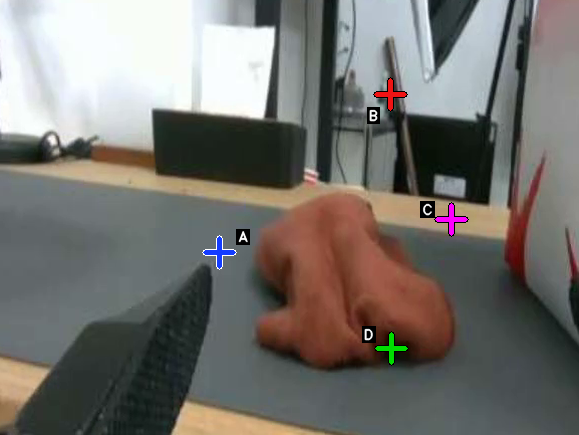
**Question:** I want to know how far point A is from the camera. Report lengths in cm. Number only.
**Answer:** 43.3

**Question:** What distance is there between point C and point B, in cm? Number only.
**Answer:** 206.3

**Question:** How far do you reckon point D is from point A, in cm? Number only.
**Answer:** 21.4

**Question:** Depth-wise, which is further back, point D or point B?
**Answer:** point B

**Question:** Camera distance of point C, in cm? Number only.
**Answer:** 65.6

